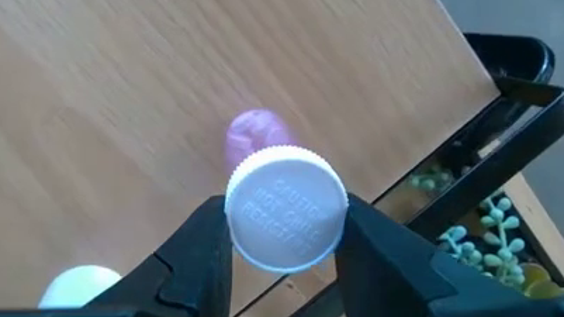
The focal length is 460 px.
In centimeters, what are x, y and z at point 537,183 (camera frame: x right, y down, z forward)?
(73.8, 7.1, 138.8)

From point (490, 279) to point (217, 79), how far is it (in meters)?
0.106

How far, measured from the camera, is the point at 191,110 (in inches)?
5.97

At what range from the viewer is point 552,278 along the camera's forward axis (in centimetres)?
33.5

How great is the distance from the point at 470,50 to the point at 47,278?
17.2 centimetres

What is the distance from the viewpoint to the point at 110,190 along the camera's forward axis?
154 millimetres

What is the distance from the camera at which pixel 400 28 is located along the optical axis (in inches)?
6.24

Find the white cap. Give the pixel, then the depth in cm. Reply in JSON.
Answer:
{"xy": [284, 210], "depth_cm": 9.8}

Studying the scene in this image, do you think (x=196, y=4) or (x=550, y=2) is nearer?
(x=196, y=4)

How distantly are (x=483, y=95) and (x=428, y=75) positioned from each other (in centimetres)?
2.3

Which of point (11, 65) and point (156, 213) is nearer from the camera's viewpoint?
point (11, 65)

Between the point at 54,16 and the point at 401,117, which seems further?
the point at 401,117

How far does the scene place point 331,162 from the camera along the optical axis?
167mm

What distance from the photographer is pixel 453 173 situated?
12.92 inches

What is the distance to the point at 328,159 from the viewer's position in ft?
0.546

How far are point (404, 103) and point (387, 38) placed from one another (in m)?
0.024

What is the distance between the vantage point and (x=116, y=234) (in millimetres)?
158

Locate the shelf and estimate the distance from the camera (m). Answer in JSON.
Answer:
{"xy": [63, 37], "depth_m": 0.137}

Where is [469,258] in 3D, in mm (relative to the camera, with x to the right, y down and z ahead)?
(117, 63, 301)
